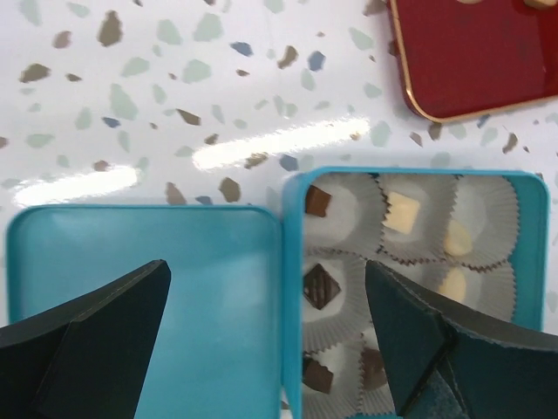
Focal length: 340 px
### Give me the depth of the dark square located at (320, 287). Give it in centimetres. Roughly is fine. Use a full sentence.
The depth at the dark square located at (320, 287) is 26 centimetres.

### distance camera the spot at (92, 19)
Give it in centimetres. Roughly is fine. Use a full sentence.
The distance between the camera and the spot at (92, 19) comes out to 23 centimetres.

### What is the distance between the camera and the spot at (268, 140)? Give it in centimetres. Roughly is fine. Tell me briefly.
The spot at (268, 140) is at a depth of 26 centimetres.

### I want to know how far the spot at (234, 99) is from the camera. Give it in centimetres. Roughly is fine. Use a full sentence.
The spot at (234, 99) appears at a camera distance of 25 centimetres.

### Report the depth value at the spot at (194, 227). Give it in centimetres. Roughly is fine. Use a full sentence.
The image puts the spot at (194, 227) at a depth of 25 centimetres.

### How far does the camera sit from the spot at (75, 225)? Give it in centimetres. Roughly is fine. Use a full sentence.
In camera coordinates, the spot at (75, 225) has a depth of 24 centimetres.

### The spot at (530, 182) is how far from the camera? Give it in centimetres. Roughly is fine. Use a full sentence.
From the viewpoint of this photo, the spot at (530, 182) is 24 centimetres away.

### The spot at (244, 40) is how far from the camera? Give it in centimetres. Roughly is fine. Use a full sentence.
In camera coordinates, the spot at (244, 40) has a depth of 25 centimetres.

